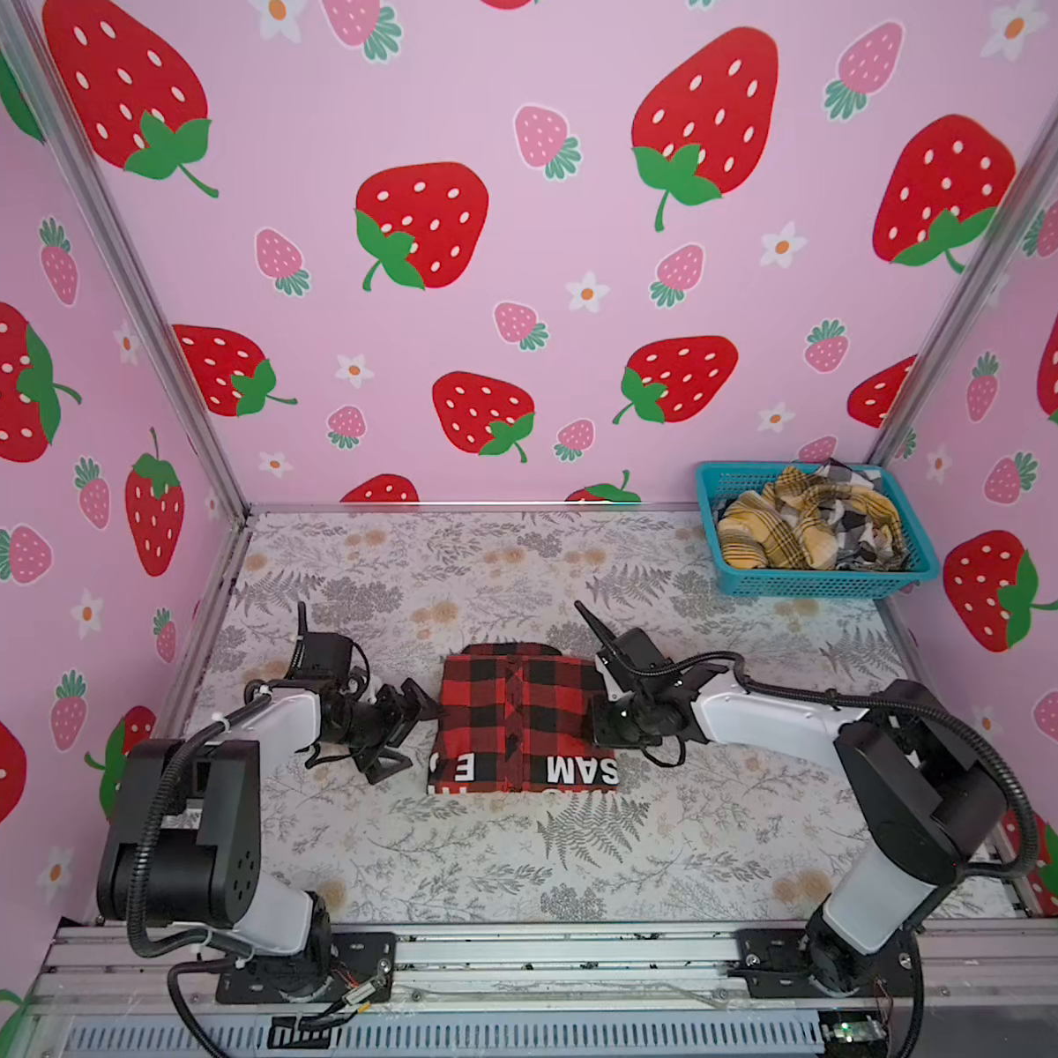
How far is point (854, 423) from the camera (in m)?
1.133
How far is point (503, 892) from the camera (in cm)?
81.1
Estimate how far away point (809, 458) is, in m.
1.193
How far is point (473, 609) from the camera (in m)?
1.088
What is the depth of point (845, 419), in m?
1.127
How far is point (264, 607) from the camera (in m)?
1.092
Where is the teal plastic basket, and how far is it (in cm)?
(777, 531), 105.8 cm
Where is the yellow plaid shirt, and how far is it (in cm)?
(785, 525), 105.9 cm
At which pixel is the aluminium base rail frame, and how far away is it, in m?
(435, 967), 0.765 m
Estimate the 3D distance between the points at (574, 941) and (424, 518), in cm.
74.1
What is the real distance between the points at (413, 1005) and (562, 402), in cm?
88.9
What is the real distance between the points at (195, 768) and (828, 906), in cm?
61.5
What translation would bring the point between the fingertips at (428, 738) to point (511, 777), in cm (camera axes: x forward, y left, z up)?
-4.9, -11.7, -3.9
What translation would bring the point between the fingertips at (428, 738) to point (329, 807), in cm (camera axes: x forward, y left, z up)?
-2.5, 13.3, -8.7
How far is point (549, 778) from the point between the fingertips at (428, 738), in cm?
17.9
